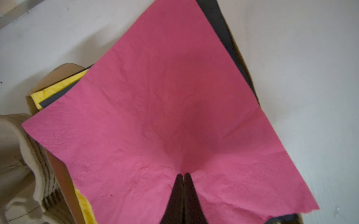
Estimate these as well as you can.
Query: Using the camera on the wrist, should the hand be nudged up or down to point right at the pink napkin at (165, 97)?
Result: up
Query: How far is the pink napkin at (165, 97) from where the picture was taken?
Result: 12cm
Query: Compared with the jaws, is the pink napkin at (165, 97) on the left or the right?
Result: left
